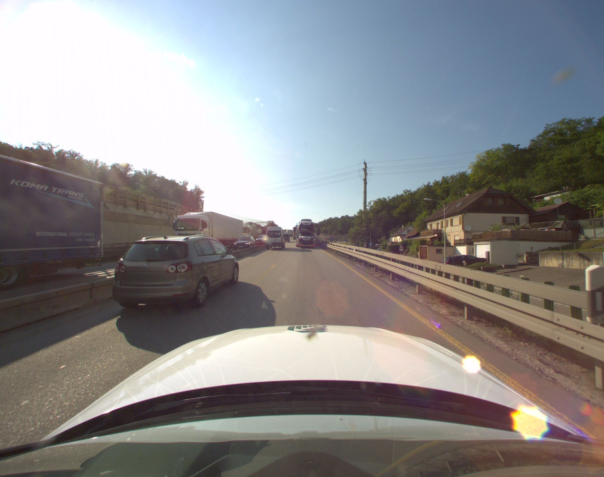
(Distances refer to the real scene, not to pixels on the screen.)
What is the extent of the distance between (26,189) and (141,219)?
17.8m

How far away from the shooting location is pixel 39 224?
818 centimetres

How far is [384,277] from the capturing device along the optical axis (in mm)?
8929

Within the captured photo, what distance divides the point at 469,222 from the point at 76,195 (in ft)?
136

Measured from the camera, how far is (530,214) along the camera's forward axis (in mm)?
34045

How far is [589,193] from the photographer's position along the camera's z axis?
107ft

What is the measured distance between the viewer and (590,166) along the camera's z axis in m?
55.9

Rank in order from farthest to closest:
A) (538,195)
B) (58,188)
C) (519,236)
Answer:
(538,195) > (519,236) > (58,188)

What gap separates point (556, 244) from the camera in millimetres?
24254

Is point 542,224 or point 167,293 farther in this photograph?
point 542,224

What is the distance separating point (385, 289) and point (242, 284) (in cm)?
430

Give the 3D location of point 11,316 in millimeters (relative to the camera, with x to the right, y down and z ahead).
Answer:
(-4935, 1310, 4156)

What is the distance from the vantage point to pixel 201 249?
568cm

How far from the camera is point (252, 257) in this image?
1785 cm

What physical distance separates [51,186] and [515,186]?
6990cm

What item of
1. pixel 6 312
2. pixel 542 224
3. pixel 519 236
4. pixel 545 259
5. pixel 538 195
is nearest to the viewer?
pixel 6 312

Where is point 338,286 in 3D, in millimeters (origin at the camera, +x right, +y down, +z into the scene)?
(1079, 1408, 7224)

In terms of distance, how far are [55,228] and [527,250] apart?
35.6 m

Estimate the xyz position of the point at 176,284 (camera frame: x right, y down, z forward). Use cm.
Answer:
(-229, 83, 444)

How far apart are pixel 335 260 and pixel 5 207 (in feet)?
44.6

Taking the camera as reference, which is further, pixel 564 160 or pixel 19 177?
pixel 564 160

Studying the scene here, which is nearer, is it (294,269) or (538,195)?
(294,269)

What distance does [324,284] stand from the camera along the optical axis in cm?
749
